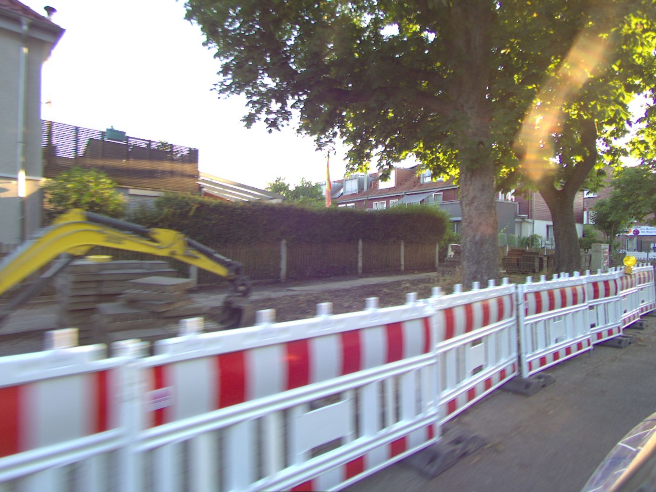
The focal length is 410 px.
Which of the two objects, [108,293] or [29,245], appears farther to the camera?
[108,293]

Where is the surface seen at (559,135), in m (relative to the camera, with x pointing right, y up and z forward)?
(6.46, 2.96, 11.74)

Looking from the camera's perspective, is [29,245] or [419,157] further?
[419,157]

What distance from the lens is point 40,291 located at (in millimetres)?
3631

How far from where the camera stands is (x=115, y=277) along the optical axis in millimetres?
4736

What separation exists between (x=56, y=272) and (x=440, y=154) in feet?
43.4

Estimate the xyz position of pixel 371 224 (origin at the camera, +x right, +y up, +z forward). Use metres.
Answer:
(1.47, 0.69, 13.93)

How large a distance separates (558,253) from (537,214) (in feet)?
58.2

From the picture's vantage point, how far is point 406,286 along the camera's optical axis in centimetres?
902

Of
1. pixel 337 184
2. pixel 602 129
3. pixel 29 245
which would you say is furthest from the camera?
pixel 337 184

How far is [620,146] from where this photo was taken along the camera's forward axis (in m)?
12.3

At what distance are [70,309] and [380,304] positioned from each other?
16.3 feet

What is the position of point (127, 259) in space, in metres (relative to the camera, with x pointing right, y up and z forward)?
(-2.67, -0.17, 5.29)

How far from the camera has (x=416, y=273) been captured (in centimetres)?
1291

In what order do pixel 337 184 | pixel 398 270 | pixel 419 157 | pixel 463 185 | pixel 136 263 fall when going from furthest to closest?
pixel 337 184 → pixel 419 157 → pixel 398 270 → pixel 463 185 → pixel 136 263

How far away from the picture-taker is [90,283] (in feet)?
15.1

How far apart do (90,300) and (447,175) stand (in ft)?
42.9

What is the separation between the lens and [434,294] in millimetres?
8328

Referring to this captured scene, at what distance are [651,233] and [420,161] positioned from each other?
1748 inches

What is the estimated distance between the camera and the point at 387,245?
1458cm

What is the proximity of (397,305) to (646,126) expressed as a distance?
35.6 ft

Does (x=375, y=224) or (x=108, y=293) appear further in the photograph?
(x=375, y=224)

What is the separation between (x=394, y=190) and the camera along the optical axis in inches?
1517
